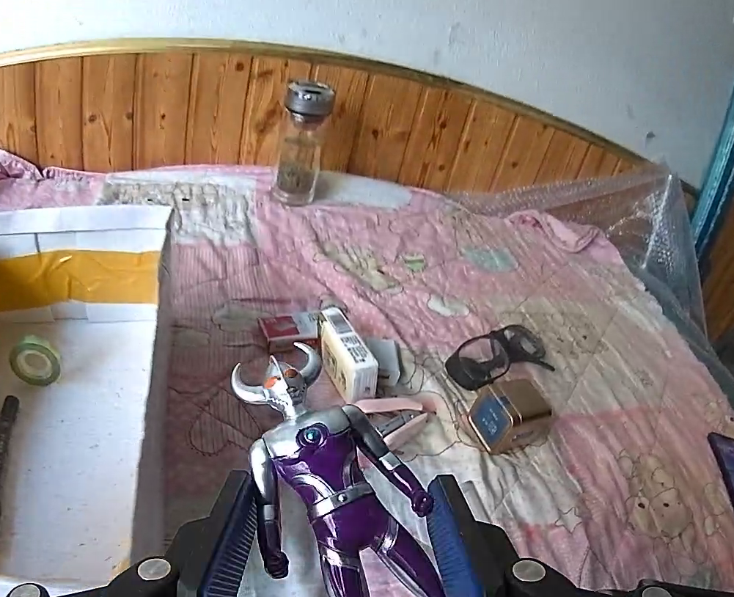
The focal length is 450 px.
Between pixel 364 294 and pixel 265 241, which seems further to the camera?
pixel 265 241

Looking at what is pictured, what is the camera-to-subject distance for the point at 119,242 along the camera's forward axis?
1.131 ft

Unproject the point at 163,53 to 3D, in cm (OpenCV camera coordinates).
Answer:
(-29.9, -39.0, 57.1)

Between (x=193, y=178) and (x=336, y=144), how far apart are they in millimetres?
240

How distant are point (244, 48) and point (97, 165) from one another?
31.0 centimetres

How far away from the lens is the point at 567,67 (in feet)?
2.300

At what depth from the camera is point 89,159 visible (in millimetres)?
634

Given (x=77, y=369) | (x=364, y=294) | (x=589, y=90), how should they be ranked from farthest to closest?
(x=589, y=90)
(x=364, y=294)
(x=77, y=369)

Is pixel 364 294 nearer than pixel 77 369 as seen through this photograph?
No

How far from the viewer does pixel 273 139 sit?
70.2 cm

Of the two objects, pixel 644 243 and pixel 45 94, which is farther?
pixel 644 243

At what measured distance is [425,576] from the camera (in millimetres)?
100

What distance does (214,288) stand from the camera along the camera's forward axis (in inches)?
18.09

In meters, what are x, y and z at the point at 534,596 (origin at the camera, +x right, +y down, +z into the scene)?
(0.031, 0.051, 0.063)

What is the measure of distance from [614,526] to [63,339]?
537 mm

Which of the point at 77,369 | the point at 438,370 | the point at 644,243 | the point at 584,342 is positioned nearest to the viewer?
the point at 77,369

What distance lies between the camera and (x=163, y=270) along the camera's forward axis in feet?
0.951

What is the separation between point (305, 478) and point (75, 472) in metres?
0.255

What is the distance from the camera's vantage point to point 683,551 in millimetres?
312

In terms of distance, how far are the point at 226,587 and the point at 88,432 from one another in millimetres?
280

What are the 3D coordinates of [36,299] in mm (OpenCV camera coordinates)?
(-312, -11, 346)

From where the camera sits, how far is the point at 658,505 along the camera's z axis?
1.159 feet

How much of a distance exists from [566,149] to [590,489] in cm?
67.3
